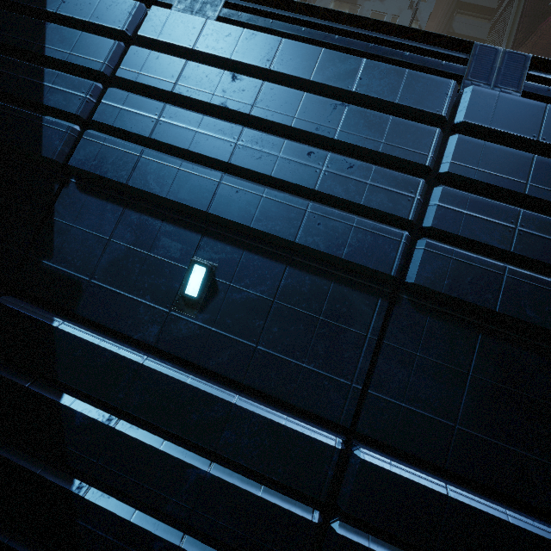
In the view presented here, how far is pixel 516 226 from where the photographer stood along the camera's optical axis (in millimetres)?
4078

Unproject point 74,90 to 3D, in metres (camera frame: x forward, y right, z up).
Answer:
(5.02, -3.67, 3.37)

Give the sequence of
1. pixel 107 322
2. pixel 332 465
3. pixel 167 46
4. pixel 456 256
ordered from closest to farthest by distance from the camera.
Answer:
pixel 332 465 < pixel 456 256 < pixel 107 322 < pixel 167 46

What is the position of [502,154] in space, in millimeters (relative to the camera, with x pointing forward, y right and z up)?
(4293, 3535, 1885)

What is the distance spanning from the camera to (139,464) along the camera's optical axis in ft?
12.6

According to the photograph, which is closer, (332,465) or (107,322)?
(332,465)

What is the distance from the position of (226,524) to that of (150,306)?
3.20m

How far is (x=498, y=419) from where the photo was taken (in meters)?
3.83

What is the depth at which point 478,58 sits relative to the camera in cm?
511

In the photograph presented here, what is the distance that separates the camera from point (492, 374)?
3.94m

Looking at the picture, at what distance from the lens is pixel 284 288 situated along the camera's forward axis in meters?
4.35

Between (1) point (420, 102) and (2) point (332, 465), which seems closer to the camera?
(2) point (332, 465)

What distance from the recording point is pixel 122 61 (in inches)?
200

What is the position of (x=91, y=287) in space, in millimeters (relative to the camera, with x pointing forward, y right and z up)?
(4555, -3039, -192)

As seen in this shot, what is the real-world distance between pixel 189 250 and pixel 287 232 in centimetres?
165

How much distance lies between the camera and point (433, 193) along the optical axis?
4.33m

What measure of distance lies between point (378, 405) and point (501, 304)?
2.25m

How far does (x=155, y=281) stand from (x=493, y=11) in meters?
32.7

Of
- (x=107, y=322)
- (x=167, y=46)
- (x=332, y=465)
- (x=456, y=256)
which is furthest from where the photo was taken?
(x=167, y=46)

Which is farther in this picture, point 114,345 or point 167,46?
point 167,46

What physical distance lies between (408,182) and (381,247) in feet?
3.79

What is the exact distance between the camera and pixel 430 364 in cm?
402

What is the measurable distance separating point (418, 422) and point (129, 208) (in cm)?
565
